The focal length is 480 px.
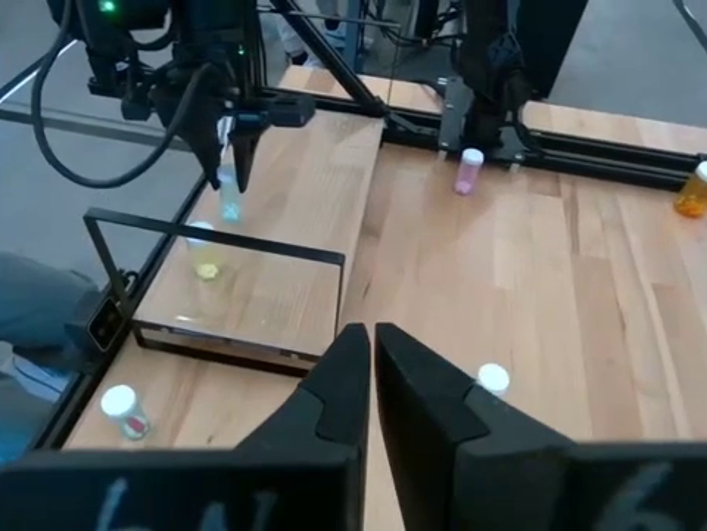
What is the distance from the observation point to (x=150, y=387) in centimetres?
45.9

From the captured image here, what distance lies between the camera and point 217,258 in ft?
1.665

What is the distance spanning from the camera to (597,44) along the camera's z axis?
10.439 ft

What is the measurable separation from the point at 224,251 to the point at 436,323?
24.8 cm

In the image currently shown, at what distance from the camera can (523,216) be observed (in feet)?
2.148

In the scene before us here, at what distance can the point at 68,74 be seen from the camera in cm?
254.5

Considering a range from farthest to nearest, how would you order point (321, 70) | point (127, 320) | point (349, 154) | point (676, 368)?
point (321, 70), point (349, 154), point (676, 368), point (127, 320)

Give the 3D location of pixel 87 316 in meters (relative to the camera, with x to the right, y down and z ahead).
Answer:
(-0.254, 0.048, 0.438)

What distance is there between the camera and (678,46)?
10.590 ft

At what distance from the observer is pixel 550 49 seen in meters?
2.360

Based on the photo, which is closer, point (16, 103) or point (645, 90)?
point (16, 103)

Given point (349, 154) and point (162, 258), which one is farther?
point (349, 154)

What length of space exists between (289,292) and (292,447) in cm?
43.5

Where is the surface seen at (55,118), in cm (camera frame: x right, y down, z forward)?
(-148.1, -72.8, 226.2)

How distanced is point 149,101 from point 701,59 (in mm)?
3819

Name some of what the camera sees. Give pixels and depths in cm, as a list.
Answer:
- pale wooden shelf [254,319]: 46.2 cm
- held bottle [227,205]: 52.8 cm

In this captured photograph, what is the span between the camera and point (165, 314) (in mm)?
457

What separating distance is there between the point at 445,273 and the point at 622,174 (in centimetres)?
34.5
